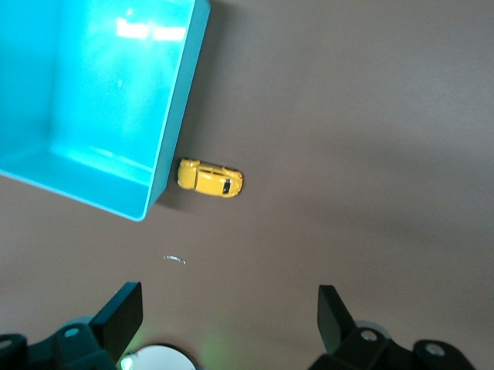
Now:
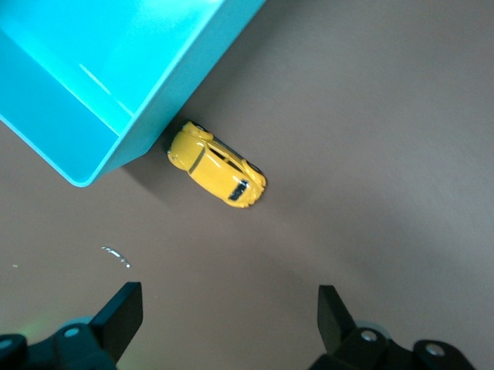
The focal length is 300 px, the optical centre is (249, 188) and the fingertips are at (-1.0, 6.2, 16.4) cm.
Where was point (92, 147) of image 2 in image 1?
[136, 197]
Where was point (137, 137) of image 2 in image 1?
[158, 182]
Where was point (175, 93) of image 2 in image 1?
[169, 144]
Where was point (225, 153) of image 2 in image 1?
[210, 168]
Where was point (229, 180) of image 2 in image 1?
[218, 183]
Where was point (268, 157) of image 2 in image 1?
[237, 159]
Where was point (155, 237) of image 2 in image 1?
[193, 237]
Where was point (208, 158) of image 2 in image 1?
[201, 175]
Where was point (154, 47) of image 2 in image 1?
[146, 122]
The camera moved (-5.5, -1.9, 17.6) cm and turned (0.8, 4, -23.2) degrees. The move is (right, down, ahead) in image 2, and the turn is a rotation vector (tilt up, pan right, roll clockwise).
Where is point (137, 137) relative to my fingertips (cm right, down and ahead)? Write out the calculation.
Match in image 1: (158, 182)
Lens distortion: small
Without the rotation = (158, 182) rotated by (-0.8, -4, 23.2) degrees = (144, 146)
Shift in y = 146 - 137 = 9 px, too small to triangulate
Estimated depth: about 25.8 cm
Right of the camera = (x - centre x) * depth / focal length = (137 - 249) * 25.8 / 300 = -9.6 cm
Down from the camera = (y - centre y) * depth / focal length = (137 - 188) * 25.8 / 300 = -4.4 cm
Offset = (right, down, depth) - fingertips = (-9.6, -4.4, 25.8) - (-1.0, 6.2, 16.4) = (-8.6, -10.6, 9.4) cm
Between the fingers? no
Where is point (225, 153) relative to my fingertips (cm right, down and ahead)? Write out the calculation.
Match in image 1: (210, 168)
Lens distortion: small
Without the rotation = (210, 168) rotated by (-0.8, -4, 23.2) degrees = (199, 154)
Shift in x = 199 - 225 = -26 px
Pixels from centre = 199 - 249 = -50 px
Depth = (focal length * move right - pixels from centre * move ahead) / shift = (300 * (-5.5) - (-50) * 17.6) / (-26) = (-1650 - (-880)) / (-26) = -770 / (-26) = 29.6 cm
Right of the camera = (x - centre x) * depth / focal length = (225 - 249) * 29.6 / 300 = -2.4 cm
Down from the camera = (y - centre y) * depth / focal length = (153 - 188) * 29.6 / 300 = -3.5 cm
Offset = (right, down, depth) - fingertips = (-2.4, -3.5, 29.6) - (-1.0, 6.2, 16.4) = (-1.4, -9.7, 13.2) cm
Between the fingers? no
